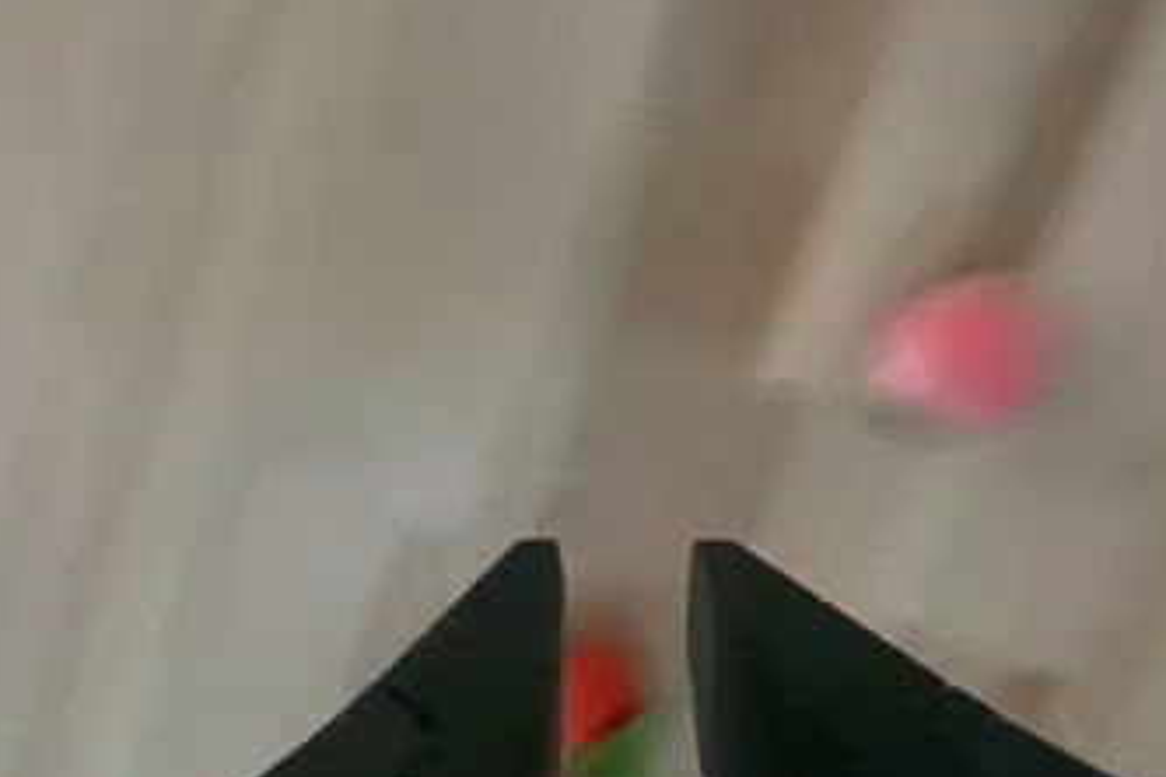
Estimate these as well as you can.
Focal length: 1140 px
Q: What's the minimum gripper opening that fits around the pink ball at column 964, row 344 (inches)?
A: 1.4 in.
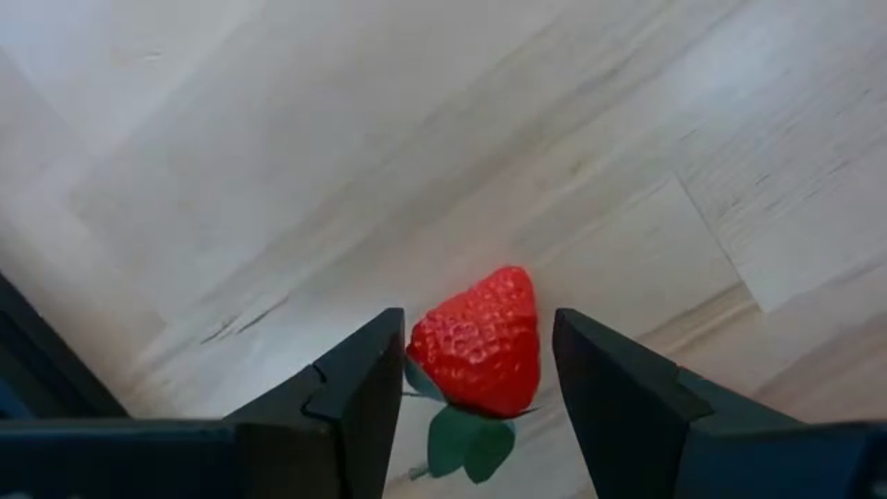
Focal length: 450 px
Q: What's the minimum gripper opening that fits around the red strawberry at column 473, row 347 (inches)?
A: 1.0 in.
